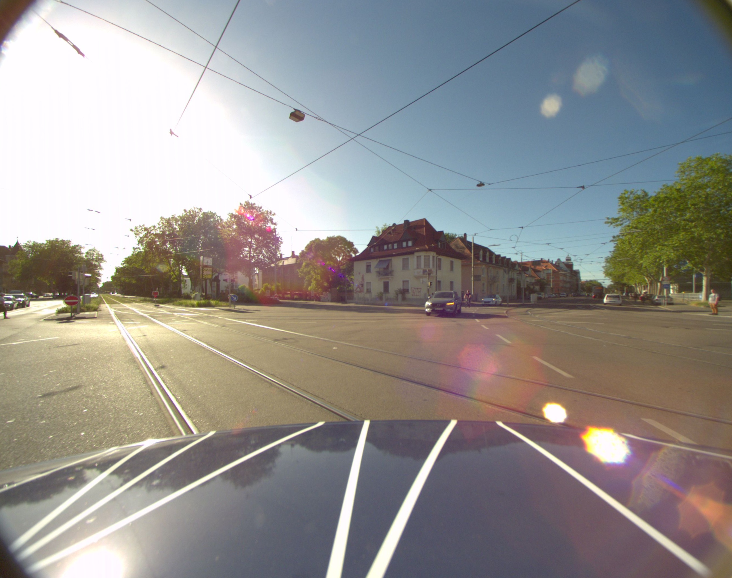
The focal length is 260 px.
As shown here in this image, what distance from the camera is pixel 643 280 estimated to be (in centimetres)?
5854

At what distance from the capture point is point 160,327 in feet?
40.3

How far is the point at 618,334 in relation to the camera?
10.3 meters

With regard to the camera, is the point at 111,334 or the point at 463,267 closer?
the point at 111,334

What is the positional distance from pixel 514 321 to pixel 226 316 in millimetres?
18241

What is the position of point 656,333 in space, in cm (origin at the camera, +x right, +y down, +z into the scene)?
(1166, 169, 1037)

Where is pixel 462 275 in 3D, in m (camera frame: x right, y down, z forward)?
(18.77, -3.17, 50.96)

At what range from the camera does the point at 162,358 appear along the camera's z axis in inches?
258

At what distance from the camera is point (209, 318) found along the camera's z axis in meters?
16.1

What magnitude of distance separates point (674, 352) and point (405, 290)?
31.5 meters

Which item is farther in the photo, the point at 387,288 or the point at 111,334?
the point at 387,288

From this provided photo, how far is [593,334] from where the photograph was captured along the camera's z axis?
10403 mm

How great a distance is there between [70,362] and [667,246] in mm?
46828

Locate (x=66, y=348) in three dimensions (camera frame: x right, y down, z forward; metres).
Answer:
(-9.12, 1.71, 7.80)

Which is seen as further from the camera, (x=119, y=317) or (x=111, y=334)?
(x=119, y=317)

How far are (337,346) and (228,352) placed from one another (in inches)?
119

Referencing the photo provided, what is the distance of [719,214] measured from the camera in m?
27.5

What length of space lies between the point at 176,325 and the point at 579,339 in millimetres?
17675

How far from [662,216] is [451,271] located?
24037 mm

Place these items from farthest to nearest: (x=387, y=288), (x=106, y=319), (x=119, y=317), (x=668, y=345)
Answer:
(x=387, y=288) > (x=119, y=317) > (x=106, y=319) > (x=668, y=345)

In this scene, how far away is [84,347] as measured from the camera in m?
7.87

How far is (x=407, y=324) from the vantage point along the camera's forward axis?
13406mm

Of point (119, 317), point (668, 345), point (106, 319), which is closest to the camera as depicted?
point (668, 345)
